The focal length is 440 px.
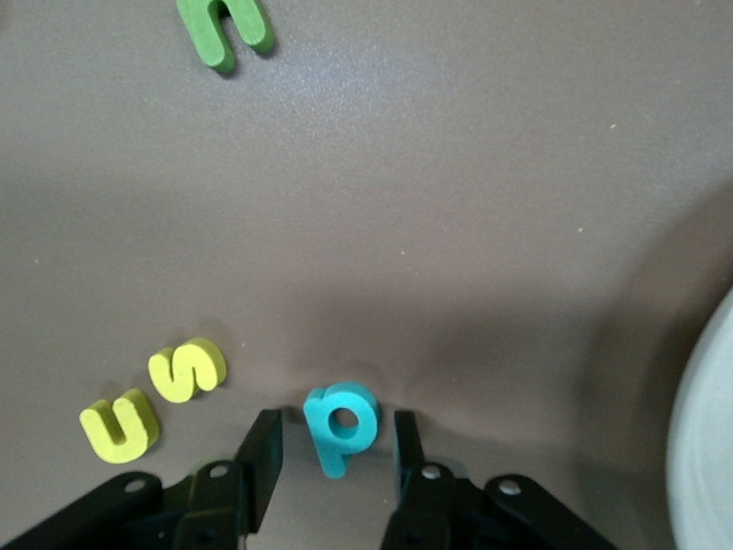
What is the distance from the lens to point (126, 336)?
6.50 inches

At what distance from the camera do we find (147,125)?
0.498ft

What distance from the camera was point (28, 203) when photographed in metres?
0.160

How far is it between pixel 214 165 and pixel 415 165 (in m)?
0.069

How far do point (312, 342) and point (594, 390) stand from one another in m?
0.099

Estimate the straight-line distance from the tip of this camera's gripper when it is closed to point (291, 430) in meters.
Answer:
0.019

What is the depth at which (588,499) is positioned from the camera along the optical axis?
157mm

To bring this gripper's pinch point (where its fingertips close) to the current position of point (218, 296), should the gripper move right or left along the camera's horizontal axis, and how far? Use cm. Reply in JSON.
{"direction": "left", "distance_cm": 4.4}

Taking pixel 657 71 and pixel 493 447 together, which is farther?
pixel 493 447

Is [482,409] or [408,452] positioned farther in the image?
[482,409]

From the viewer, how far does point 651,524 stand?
0.156 meters

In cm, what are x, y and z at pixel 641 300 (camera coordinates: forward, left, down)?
(14.5, -9.0, 0.8)

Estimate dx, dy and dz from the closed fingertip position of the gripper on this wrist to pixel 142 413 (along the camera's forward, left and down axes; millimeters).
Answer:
(0, 74, -9)

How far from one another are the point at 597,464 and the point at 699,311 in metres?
0.063

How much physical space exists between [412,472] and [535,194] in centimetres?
9.3

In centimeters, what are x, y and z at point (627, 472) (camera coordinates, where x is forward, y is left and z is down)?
(15.4, -9.0, 6.9)

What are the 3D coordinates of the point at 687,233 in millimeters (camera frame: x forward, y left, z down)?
(140, -102, -14)

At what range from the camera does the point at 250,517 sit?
0.402 ft

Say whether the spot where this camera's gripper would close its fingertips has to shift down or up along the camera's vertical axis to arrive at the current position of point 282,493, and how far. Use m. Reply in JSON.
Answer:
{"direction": "down", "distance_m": 0.024}

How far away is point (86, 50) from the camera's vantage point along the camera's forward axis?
150 millimetres

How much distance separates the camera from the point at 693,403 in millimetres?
123

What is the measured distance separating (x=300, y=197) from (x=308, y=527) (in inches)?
4.97

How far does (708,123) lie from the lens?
0.445 ft

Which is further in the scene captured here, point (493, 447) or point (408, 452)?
point (493, 447)

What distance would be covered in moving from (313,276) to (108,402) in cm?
9.5
